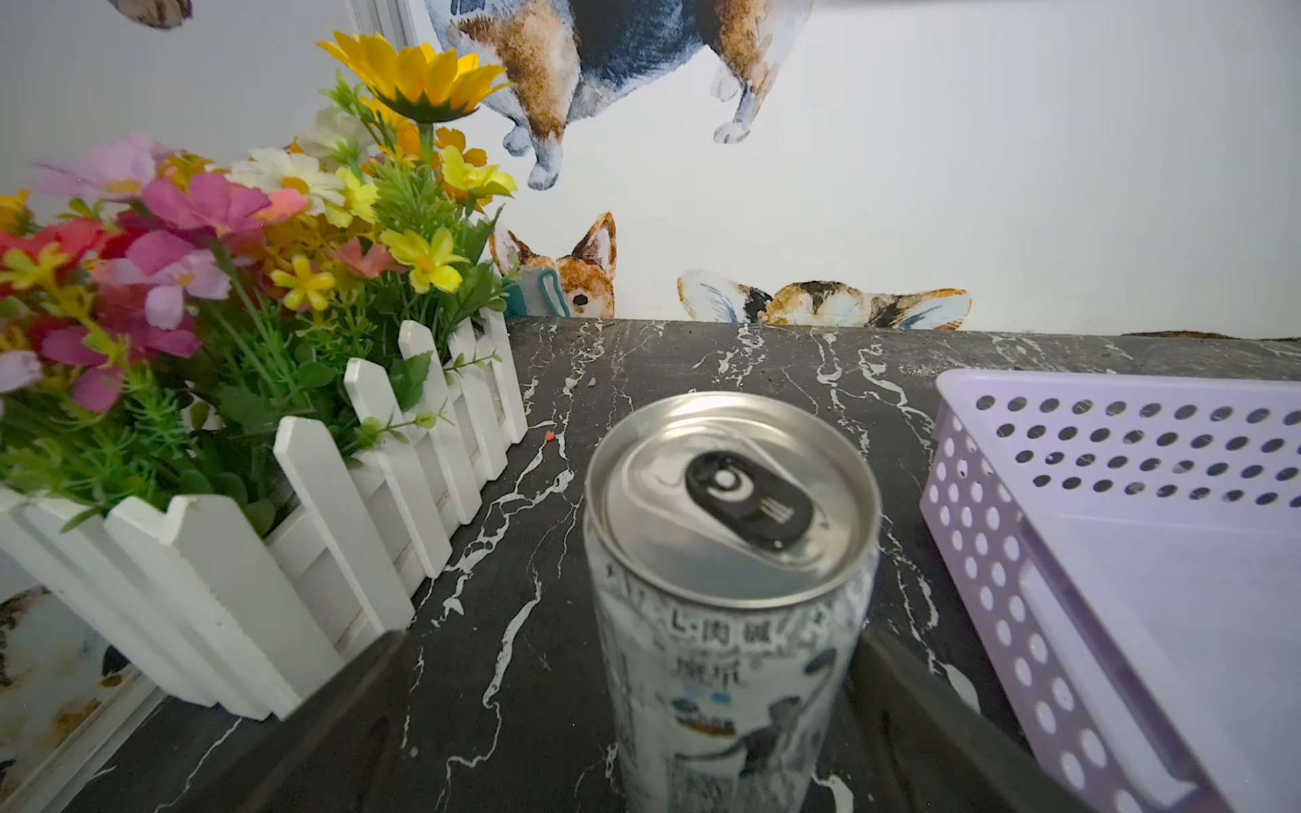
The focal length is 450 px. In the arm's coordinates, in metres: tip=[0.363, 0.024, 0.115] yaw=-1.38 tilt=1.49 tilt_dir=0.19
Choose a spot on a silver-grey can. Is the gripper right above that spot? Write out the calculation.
Silver-grey can: at (734, 670)
Where the gripper would land: (637, 654)
Error right in the picture ≈ 0.015 m
Error up in the picture ≈ -0.016 m
Picture right, in the arm's axes = (cos(yaw), sin(yaw)) = (cos(-1.38), sin(-1.38)) = (0.190, -0.982)
Picture up, in the arm's axes = (-sin(yaw), cos(yaw)) = (0.982, 0.190)
Move = error right · picture right + error up · picture up = 0.015 · (0.190, -0.982) + (-0.016) · (0.982, 0.190) = (-0.013, -0.018) m
Target = tip + move = (0.363, 0.024) + (-0.013, -0.018) = (0.350, 0.006) m
Distance to move = √((-0.013)² + (-0.018)²) = 0.022 m
Lined up (within 0.02 m)? 0.022 ≥ 0.02, so no
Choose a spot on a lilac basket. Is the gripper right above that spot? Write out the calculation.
Lilac basket: at (1113, 495)
Where the gripper would land: (637, 654)
Error right in the picture ≈ 0.252 m
Error up in the picture ≈ 0.123 m
Picture right, in the arm's axes = (cos(yaw), sin(yaw)) = (cos(-1.38), sin(-1.38)) = (0.190, -0.982)
Picture up, in the arm's axes = (-sin(yaw), cos(yaw)) = (0.982, 0.190)
Move = error right · picture right + error up · picture up = 0.252 · (0.190, -0.982) + 0.123 · (0.982, 0.190) = (0.169, -0.224) m
Target = tip + move = (0.363, 0.024) + (0.169, -0.224) = (0.532, -0.200) m
Distance to move = √(0.169² + (-0.224)²) = 0.281 m
Lined up (within 0.02 m)? 0.281 ≥ 0.02, so no
